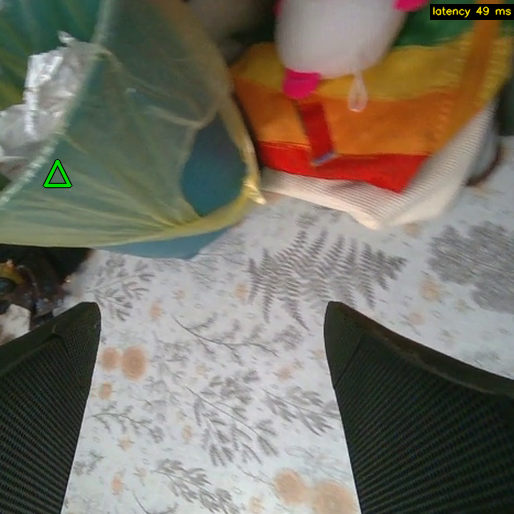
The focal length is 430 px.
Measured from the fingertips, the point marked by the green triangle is 14.5 centimeters away.
